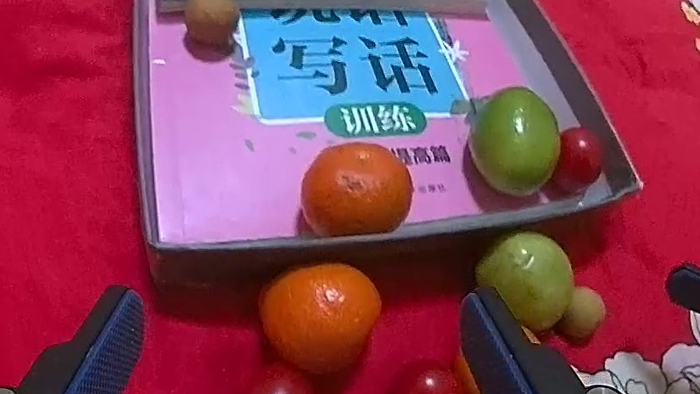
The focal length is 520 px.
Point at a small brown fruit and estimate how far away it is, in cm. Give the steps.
Pixel: (209, 16)
Endpoints: (183, 12), (236, 25)
Size in pixels = √((236 - 183)² + (25 - 12)²) = 55 px
Real size ≈ 2.6 cm
Distance from the camera = focal length × real size / size in pixels = 520 × 2.6 / 55 = 24.6 cm
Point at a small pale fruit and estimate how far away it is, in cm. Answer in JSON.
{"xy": [582, 312], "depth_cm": 20.2}
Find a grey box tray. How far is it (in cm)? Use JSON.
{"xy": [538, 33], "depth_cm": 28.5}
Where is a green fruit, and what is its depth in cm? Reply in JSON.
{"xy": [514, 128], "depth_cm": 21.5}
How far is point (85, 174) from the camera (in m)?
0.20
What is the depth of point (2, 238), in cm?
17.7
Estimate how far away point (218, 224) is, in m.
0.20
